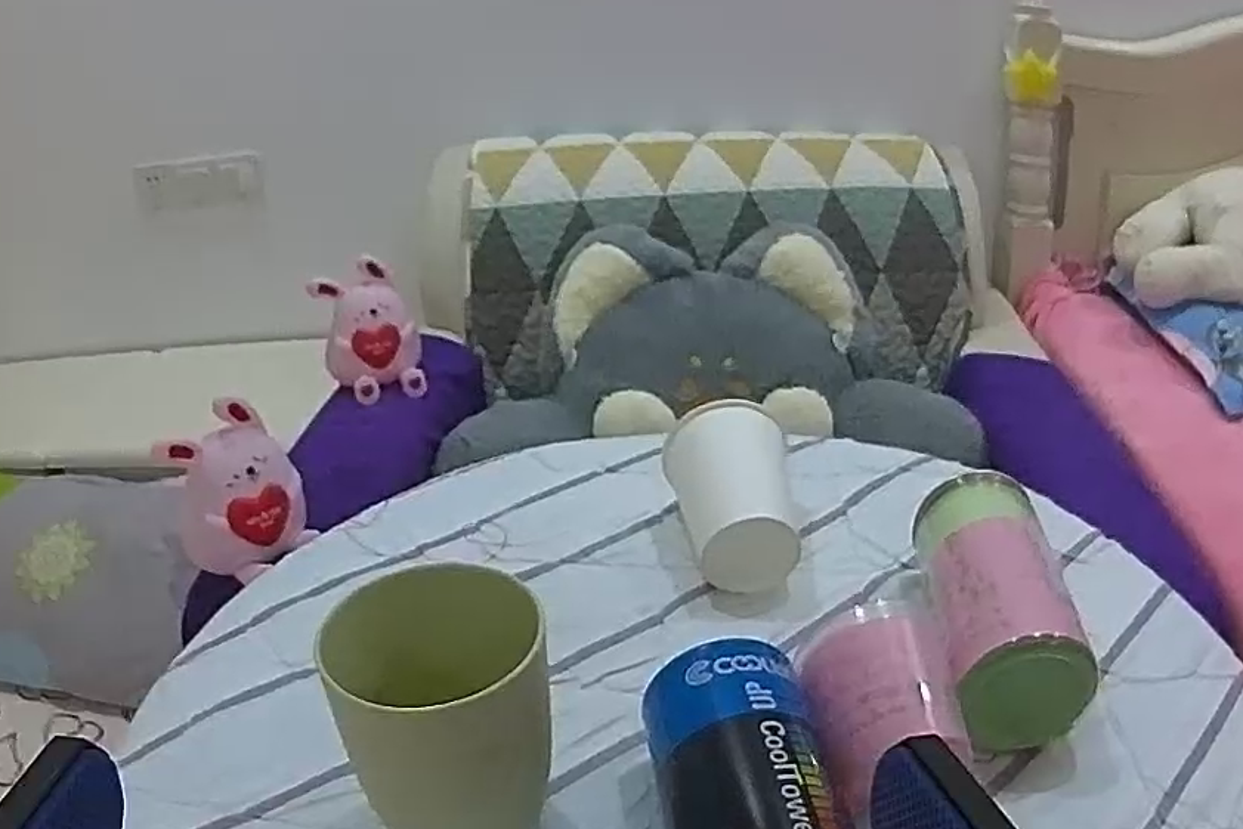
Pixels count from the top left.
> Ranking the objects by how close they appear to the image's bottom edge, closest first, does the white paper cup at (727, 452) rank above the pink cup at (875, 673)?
no
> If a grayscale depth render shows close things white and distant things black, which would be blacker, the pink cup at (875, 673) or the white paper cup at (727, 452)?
the white paper cup
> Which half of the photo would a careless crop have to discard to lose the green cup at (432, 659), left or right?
left
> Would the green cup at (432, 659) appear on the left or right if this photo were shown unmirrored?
left
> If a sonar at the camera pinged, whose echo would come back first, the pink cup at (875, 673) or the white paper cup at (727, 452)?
the pink cup
